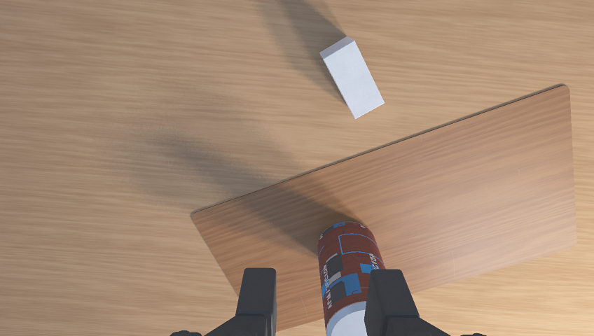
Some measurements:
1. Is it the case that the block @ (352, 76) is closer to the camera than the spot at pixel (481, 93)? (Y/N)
Y
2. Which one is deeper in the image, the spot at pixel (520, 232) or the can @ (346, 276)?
spot at pixel (520, 232)
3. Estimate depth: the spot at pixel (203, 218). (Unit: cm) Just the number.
38.1
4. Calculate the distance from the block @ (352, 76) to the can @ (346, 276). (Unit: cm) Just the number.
17.1
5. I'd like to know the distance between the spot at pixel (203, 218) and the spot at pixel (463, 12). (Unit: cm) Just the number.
31.9
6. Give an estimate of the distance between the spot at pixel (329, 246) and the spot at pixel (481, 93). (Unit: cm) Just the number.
20.8
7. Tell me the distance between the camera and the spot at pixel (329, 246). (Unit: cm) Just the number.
35.5
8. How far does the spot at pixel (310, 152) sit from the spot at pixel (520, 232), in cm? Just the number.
25.8
